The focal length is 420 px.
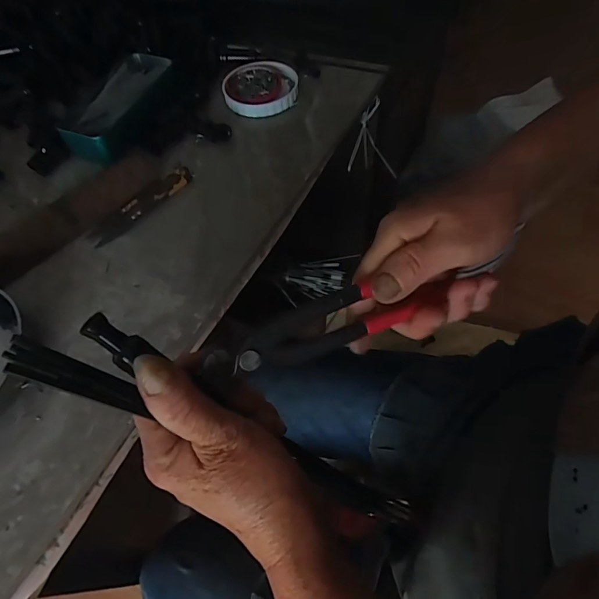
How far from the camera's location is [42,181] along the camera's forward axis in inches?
18.14

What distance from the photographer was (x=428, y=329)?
263 mm

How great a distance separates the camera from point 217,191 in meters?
0.429

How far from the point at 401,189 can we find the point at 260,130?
2.025 ft

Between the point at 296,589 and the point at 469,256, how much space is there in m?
0.196

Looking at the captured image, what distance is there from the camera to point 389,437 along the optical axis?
18.13 inches

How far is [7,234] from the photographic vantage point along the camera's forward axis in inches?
15.40

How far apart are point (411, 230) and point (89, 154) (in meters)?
0.384

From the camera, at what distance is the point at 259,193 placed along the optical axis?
0.426m

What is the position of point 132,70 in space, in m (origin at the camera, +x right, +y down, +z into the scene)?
(-0.206, -0.282, 0.515)

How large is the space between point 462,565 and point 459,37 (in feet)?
2.544

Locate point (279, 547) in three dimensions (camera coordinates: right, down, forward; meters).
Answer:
(-0.010, 0.122, 0.206)

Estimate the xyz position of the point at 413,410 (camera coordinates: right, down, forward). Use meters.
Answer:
(0.124, 0.121, 0.454)

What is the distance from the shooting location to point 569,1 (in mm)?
732

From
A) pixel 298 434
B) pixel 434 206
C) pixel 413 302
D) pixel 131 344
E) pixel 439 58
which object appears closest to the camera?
pixel 131 344

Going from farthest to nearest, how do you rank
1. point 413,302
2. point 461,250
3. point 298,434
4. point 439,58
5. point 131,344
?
point 439,58 > point 298,434 > point 413,302 > point 461,250 > point 131,344

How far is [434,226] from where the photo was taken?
0.802 ft

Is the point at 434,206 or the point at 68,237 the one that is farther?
the point at 434,206

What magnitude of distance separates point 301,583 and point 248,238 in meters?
0.280

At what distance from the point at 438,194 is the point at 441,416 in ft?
2.391

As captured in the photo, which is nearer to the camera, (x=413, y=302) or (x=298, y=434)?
(x=413, y=302)

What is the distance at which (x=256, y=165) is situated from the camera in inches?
17.82

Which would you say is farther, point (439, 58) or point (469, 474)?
point (439, 58)
